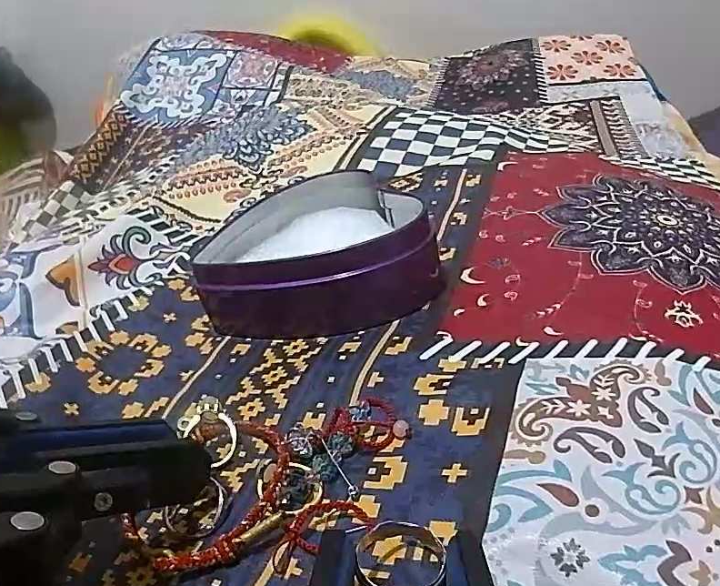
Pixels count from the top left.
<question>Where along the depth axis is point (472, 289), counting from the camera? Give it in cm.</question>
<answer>Around 22.4 centimeters</answer>
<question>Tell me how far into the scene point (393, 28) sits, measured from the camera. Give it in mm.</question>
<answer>Around 1371 millimeters</answer>
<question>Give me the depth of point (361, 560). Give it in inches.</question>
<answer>Around 5.1 inches</answer>
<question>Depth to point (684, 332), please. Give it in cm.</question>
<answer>Around 17.6 centimeters</answer>
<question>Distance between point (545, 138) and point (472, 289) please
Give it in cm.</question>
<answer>Around 22.8 centimeters</answer>
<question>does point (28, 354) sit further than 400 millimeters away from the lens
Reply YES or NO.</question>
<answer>NO</answer>
